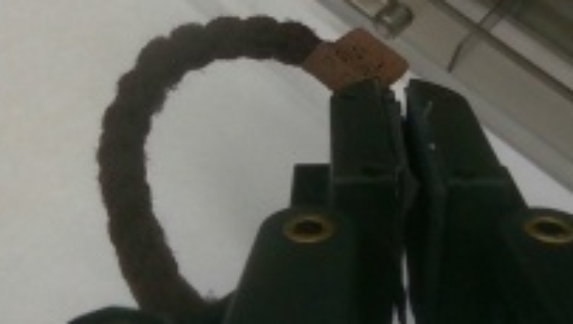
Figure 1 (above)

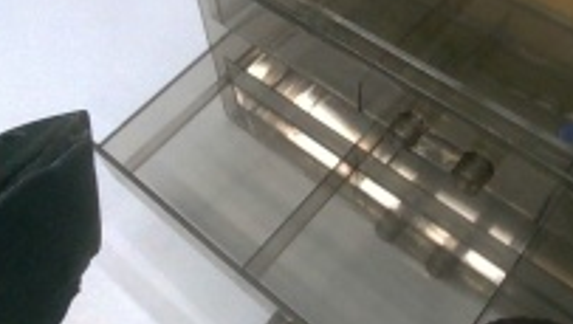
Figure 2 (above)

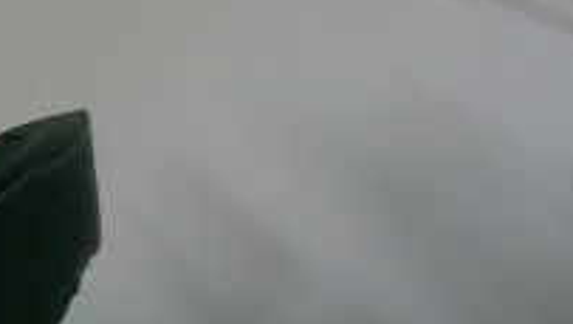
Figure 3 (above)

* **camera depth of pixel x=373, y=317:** 13.8 centimeters
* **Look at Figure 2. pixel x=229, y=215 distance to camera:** 28.7 centimeters
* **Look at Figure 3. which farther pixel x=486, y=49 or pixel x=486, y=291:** pixel x=486, y=49
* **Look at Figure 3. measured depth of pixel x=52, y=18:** 21.8 centimeters
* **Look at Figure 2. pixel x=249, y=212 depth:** 28.6 centimeters
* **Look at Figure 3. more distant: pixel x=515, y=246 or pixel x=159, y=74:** pixel x=159, y=74
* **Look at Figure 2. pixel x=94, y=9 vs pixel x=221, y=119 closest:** pixel x=221, y=119
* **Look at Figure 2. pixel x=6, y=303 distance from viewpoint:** 7.1 centimeters
